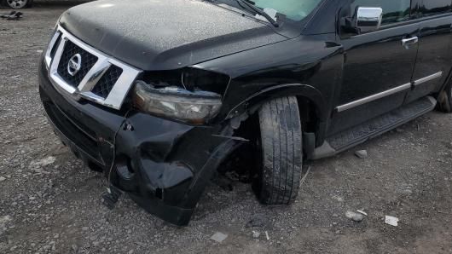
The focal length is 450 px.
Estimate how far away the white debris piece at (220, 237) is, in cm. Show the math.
Edge pixels: (212, 234), (225, 239)
Actual size ≈ 8.7 cm
Size in the image = √((225 - 212)² + (239 - 234)²) = 14 px
Depth = focal length × actual size / size in the image = 450 × 8.7 / 14 = 279.6 cm
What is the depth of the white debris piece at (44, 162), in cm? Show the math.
Edge pixels: (30, 166), (55, 158)
Actual size ≈ 20.4 cm
Size in the image = √((55 - 30)² + (166 - 158)²) = 26 px
Depth = focal length × actual size / size in the image = 450 × 20.4 / 26 = 353.1 cm
